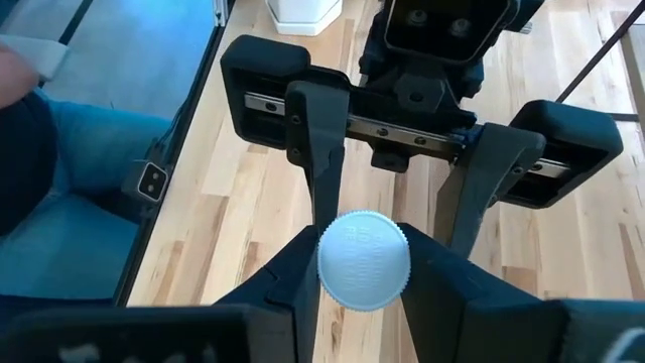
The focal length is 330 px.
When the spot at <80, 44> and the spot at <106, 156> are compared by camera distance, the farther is the spot at <80, 44>.
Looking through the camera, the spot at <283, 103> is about 16.7 centimeters away.
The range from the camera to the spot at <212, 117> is 50.0 centimeters.
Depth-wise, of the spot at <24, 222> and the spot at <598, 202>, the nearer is the spot at <598, 202>.
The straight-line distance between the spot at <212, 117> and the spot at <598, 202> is 53.4 centimeters.
